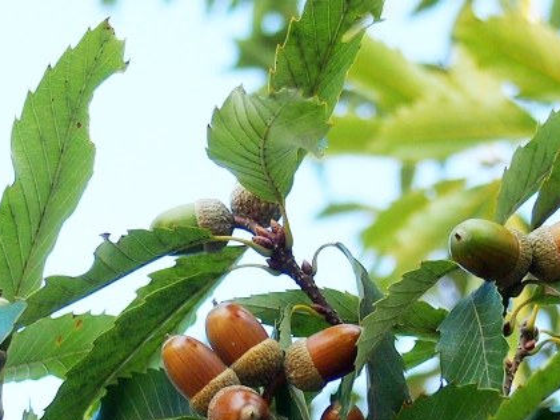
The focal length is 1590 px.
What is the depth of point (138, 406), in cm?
43.3
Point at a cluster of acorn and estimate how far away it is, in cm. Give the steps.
Position in the image: (250, 367)
Opposite edges: (172, 380), (354, 351)
Apparent size = √((354 - 172)² + (380 - 351)²) = 184 px
True size ≈ 4.7 cm
Depth = focal length · true size / apparent size = 1590 · 4.7 / 184 = 40.6 cm
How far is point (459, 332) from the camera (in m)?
0.414
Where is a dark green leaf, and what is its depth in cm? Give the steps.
Position in the image: (47, 166)
Opposite edges: (2, 294), (106, 22)
Apparent size = √((106 - 2)² + (294 - 22)²) = 291 px
True size ≈ 8.5 cm
Depth = focal length · true size / apparent size = 1590 · 8.5 / 291 = 46.4 cm
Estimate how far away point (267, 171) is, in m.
0.425
